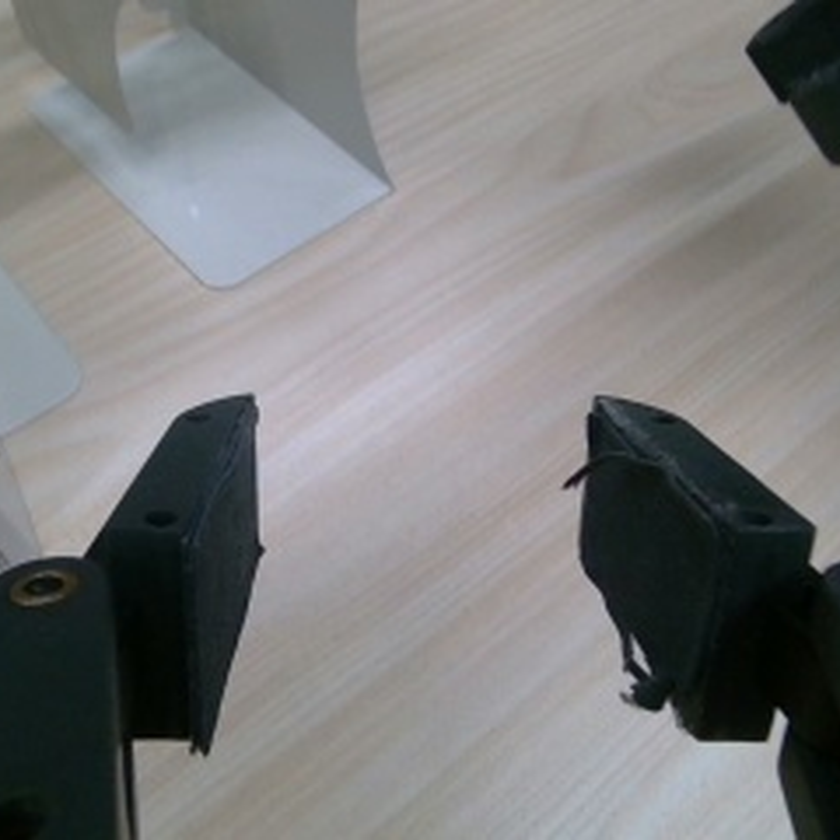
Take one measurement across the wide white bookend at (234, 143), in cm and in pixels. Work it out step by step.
Real span ≈ 12.3 cm
Opposite edges: (64, 143), (372, 143)
Span in the image = 372 − 64 = 308 px
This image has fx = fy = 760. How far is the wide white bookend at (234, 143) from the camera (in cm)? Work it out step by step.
Distance from the camera = focal length × real span / span in the image = 760 × 12.3 / 308 = 30.4 cm
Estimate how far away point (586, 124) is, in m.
0.322
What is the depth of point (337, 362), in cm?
25.2
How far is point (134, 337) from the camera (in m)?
0.253
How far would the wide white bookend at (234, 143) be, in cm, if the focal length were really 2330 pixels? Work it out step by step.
Distance from the camera = focal length × real span / span in the image = 2330 × 12.3 / 308 = 93.0 cm
